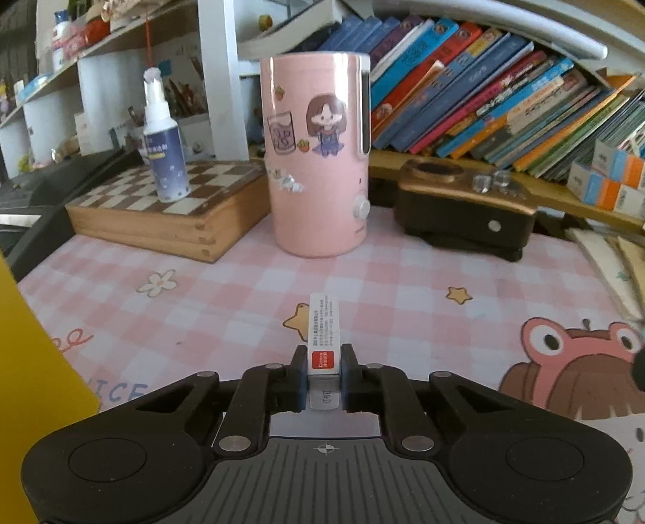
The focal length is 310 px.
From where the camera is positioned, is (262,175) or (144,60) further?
(144,60)

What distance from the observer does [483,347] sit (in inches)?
6.87

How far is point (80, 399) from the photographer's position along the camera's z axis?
12.5 centimetres

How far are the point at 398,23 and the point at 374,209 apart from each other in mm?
243

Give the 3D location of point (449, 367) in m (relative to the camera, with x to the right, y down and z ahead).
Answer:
(0.074, 0.061, 0.165)

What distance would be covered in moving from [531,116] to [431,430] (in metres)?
0.41

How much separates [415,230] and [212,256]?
0.18 metres

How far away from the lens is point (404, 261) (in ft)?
0.83

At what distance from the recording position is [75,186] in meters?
0.37

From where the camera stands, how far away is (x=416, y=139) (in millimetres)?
370

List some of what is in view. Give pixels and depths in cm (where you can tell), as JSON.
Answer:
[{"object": "wooden chessboard box", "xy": [176, 214], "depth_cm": 24.8}, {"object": "red label", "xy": [323, 360], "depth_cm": 11.9}, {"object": "pink cylindrical appliance", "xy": [320, 156], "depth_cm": 21.2}, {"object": "pink checked desk mat", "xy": [410, 281], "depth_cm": 23.1}, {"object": "yellow box", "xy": [29, 365]}, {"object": "spray bottle", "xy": [163, 156], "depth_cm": 24.0}]

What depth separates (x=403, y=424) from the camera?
0.06 m

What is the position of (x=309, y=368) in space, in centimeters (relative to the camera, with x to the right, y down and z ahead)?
(-0.5, 4.1, 11.6)

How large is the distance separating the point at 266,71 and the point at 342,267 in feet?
0.54

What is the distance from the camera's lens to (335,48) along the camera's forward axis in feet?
1.10

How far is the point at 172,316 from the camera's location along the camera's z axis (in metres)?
0.21

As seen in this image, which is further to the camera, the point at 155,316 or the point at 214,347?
the point at 155,316

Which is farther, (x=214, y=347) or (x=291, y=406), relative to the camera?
(x=214, y=347)
